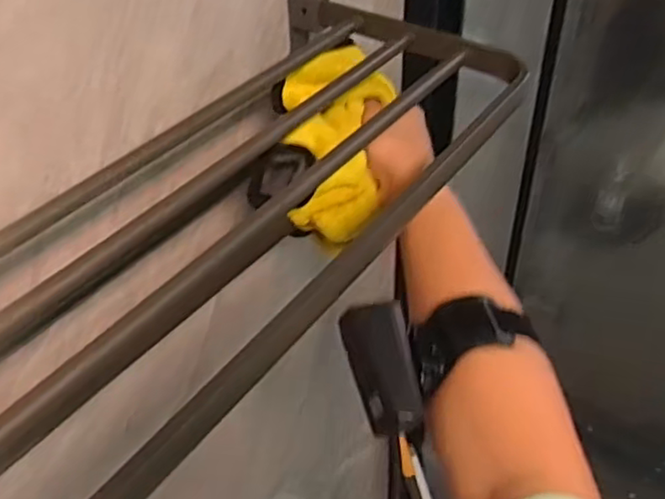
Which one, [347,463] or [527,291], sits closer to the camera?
[347,463]

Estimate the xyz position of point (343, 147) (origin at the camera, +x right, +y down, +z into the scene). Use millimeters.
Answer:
(6, -57, 369)

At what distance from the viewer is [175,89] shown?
17.79 inches

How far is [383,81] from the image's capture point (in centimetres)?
47.9

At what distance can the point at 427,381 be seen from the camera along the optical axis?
0.36 metres

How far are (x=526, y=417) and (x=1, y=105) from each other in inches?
12.55

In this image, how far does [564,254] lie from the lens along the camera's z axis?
5.141ft

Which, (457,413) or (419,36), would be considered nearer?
(457,413)

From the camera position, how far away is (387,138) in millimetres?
472

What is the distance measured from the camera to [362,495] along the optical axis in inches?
50.70

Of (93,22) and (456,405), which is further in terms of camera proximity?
(93,22)

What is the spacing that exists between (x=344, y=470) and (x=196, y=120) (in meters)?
1.03

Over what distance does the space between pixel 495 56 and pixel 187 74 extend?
0.684ft

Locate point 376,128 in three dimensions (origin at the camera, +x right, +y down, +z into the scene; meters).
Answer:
(0.025, -0.070, 0.384)

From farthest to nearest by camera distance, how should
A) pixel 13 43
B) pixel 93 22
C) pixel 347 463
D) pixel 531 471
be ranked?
pixel 347 463, pixel 93 22, pixel 13 43, pixel 531 471

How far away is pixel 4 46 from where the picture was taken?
34.6 centimetres

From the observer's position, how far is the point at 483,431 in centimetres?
33.6

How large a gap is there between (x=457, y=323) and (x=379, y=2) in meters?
0.39

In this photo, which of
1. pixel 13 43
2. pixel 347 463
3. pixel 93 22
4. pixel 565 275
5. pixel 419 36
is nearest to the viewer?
pixel 13 43

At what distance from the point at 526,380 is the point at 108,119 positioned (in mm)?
294

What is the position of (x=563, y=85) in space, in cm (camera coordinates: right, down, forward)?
(41.4, -29.5, 118.7)

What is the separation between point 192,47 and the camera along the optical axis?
45.1 centimetres

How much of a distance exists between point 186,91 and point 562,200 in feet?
4.05
